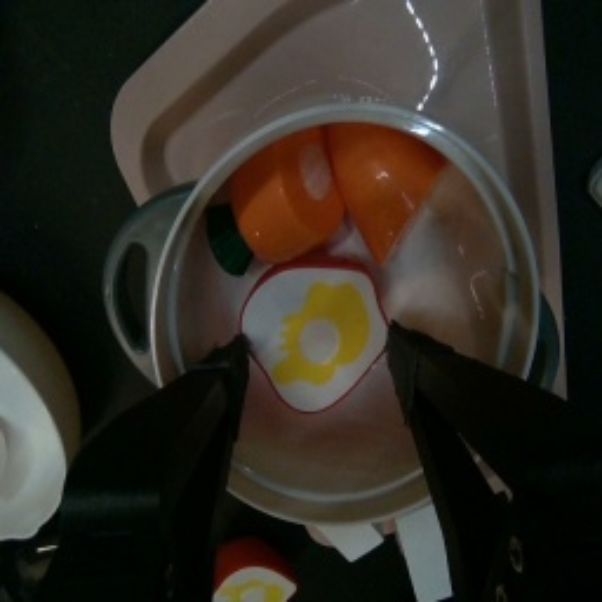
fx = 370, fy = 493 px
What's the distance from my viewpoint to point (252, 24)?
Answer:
Roughly 13.5 cm from the viewpoint.
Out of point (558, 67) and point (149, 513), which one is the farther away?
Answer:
I think point (558, 67).
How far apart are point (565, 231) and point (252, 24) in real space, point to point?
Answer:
Somewhere around 15.3 cm.
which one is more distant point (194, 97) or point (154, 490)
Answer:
Point (194, 97) is the more distant one.
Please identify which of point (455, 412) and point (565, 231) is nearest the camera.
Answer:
It's point (455, 412).
